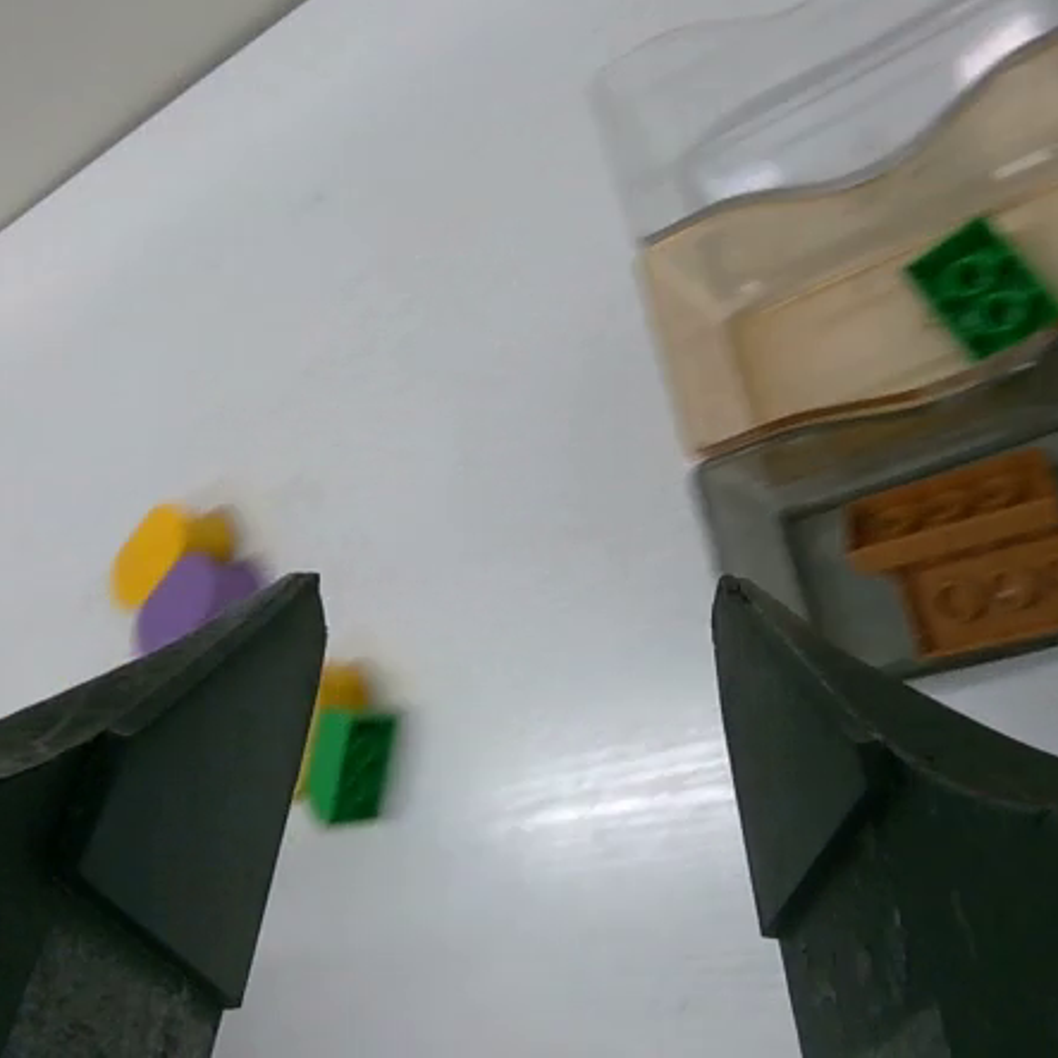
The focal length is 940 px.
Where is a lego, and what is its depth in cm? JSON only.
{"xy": [999, 497], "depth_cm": 29.2}
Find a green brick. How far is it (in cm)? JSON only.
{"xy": [977, 283], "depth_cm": 30.9}
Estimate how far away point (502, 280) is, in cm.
43.9
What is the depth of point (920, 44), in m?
0.356
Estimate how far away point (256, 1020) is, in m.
0.419
